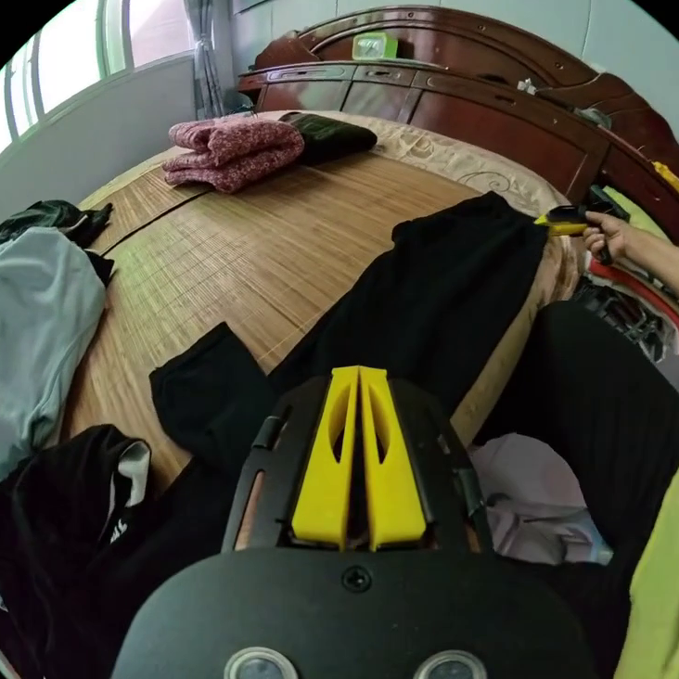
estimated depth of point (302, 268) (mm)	421
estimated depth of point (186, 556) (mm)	170
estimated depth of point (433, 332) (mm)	323
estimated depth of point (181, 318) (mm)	368
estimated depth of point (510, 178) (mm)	608
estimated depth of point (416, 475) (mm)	69
